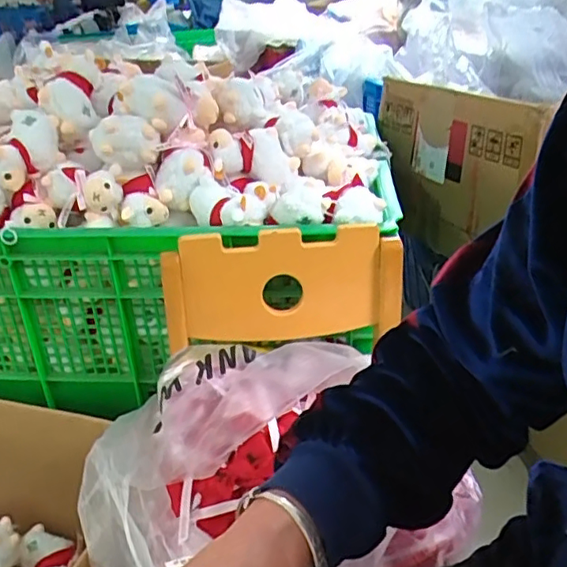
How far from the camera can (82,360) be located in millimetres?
836

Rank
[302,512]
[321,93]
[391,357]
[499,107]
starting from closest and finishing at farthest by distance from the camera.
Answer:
[302,512], [391,357], [499,107], [321,93]

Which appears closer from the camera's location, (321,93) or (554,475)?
(554,475)

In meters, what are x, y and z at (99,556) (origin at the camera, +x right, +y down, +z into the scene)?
(-0.189, 0.279, 0.590)

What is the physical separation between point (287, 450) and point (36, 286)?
540 mm

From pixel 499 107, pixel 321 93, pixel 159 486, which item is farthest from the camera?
pixel 321 93

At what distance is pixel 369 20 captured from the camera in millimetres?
2166

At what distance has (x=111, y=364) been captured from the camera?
0.84 metres

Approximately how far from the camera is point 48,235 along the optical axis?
0.73 meters

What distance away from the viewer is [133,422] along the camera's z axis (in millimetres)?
692

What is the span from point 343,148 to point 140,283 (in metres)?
0.37

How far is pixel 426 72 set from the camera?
1123 millimetres

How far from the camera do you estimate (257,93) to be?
2.837 feet

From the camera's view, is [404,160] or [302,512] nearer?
[302,512]

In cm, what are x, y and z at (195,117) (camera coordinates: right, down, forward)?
(-12.0, -22.7, 78.9)

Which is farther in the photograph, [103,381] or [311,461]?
[103,381]

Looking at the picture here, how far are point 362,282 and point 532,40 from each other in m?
0.74

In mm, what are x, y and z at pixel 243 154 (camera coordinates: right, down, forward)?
(-55, -179, 800)

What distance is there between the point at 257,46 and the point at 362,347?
87.25 inches

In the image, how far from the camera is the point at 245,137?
78.9 centimetres

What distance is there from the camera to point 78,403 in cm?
87.0

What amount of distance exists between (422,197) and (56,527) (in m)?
0.85

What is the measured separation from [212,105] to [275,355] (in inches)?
14.95
